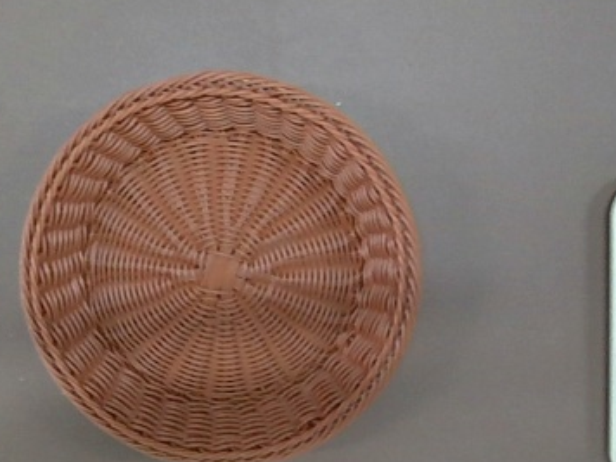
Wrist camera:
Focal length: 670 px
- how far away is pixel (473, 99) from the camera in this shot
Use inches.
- roughly 21.4 in
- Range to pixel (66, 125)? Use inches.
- roughly 20.6 in
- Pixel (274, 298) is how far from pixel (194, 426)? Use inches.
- roughly 4.7 in
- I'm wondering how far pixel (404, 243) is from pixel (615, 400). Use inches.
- roughly 9.7 in
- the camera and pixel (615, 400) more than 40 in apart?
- nope
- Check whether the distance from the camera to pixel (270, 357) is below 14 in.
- nope
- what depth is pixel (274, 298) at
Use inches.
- roughly 20.9 in
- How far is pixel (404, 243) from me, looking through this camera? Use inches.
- roughly 19.2 in
